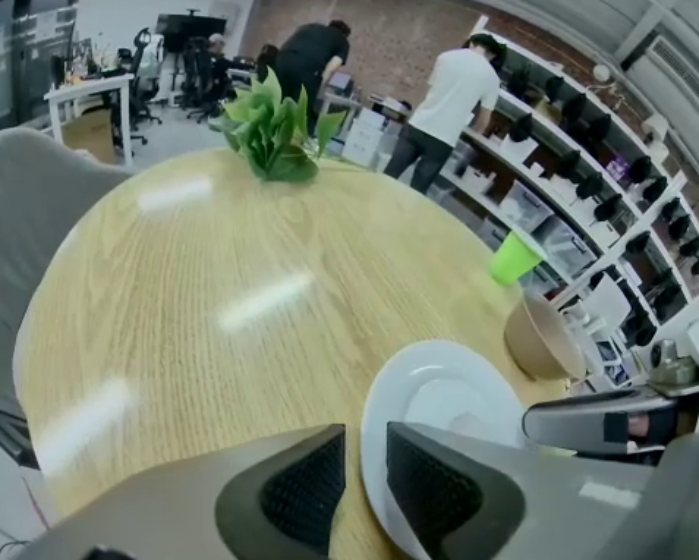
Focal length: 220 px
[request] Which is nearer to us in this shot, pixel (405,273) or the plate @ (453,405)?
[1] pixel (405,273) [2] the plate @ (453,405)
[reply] 2
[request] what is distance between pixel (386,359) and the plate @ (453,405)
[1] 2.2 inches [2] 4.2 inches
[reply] 1
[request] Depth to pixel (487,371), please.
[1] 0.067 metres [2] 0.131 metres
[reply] 2
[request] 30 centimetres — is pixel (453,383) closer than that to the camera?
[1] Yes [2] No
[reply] 1
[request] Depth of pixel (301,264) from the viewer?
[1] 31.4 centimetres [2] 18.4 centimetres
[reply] 2
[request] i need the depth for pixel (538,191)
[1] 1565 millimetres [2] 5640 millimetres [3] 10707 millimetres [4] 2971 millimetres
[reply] 1
